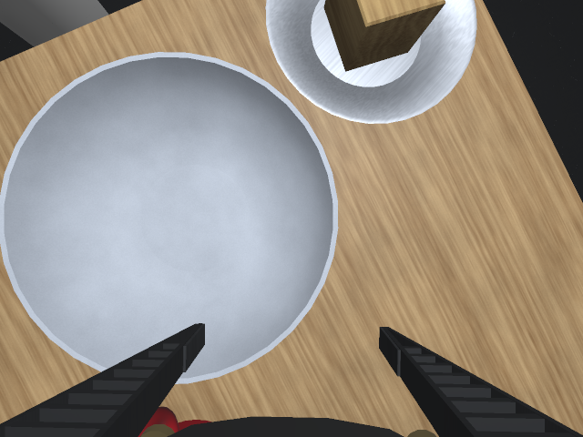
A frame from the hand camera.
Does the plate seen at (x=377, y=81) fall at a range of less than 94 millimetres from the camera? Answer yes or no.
No

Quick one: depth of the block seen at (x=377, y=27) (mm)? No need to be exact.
169 millimetres

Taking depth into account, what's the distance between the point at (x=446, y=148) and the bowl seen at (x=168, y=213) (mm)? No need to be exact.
216 millimetres

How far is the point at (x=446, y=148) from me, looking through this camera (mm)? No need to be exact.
221 millimetres

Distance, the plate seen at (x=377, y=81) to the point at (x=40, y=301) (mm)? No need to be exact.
261 millimetres

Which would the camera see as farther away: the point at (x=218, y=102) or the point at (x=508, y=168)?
The point at (x=508, y=168)

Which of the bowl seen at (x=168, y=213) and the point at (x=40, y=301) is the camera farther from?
The bowl seen at (x=168, y=213)

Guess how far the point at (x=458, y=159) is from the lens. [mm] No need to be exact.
221 millimetres

